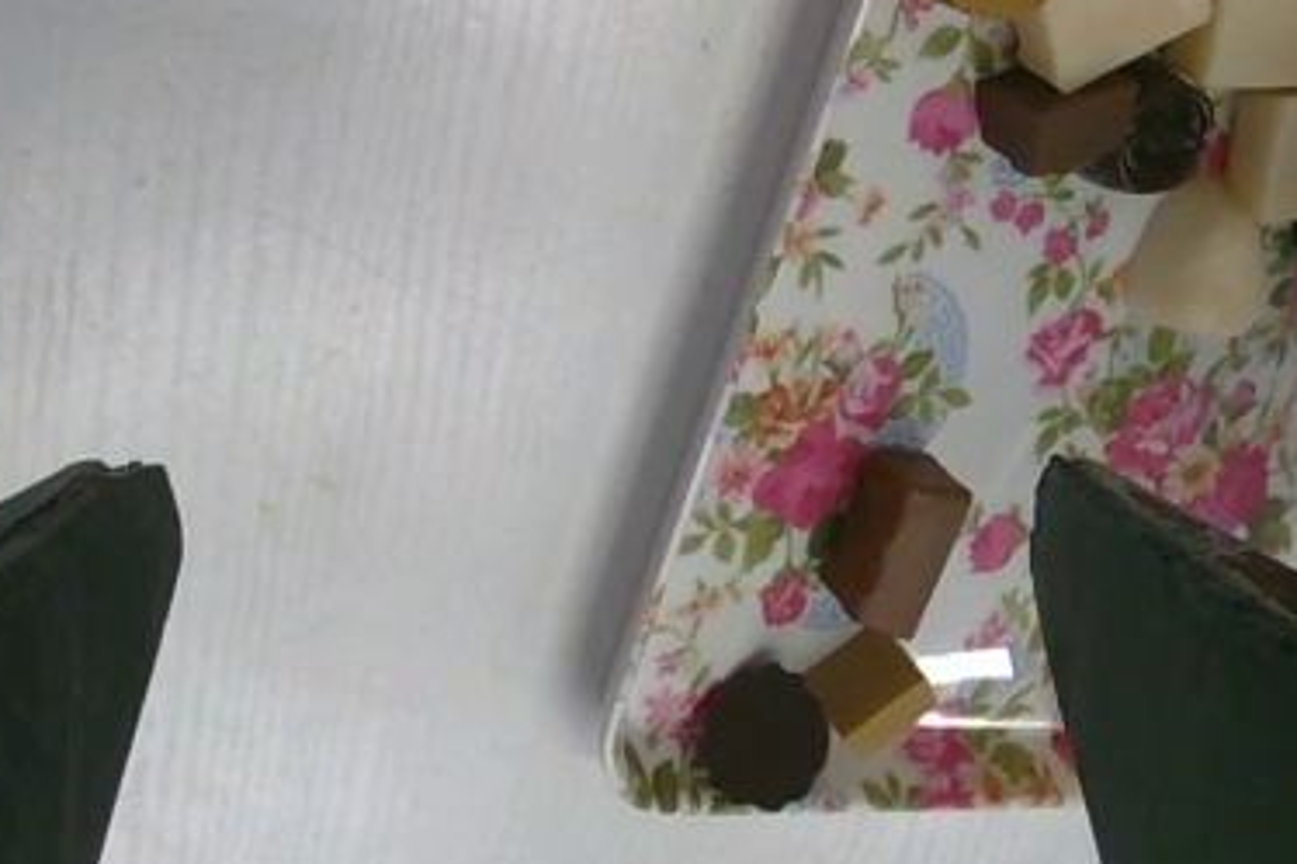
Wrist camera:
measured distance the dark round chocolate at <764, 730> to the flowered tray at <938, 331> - 9.3 cm
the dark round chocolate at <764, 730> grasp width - 2.7 cm
